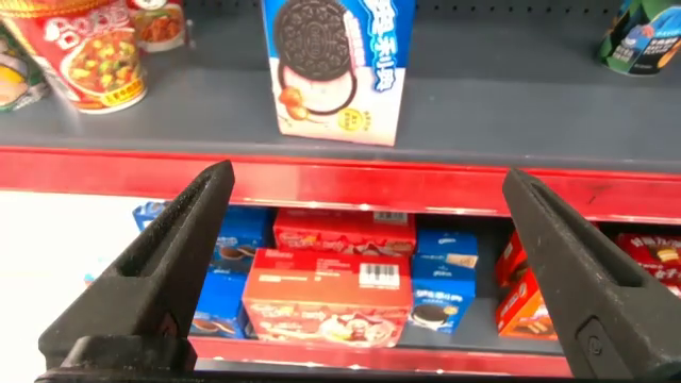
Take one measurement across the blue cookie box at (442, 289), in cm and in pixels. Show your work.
Real span ≈ 17.3 cm
Edges: (440, 331), (446, 231)
Apparent span = √((446 − 440)² + (331 − 231)²) = 100 px
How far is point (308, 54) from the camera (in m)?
0.244
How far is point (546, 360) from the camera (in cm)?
58.2
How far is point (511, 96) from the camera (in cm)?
32.8
